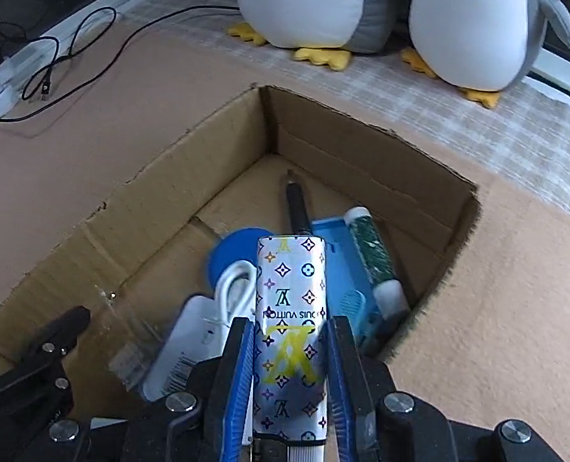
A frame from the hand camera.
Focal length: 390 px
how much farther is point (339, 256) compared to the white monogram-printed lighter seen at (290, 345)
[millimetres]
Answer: 117
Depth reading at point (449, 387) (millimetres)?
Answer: 192
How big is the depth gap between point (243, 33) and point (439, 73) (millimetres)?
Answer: 86
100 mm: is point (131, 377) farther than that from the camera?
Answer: Yes
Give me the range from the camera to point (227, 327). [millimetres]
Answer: 190
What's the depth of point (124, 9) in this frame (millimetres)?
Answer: 523
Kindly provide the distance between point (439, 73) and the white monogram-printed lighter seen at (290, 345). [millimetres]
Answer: 308
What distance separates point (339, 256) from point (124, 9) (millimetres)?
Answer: 563
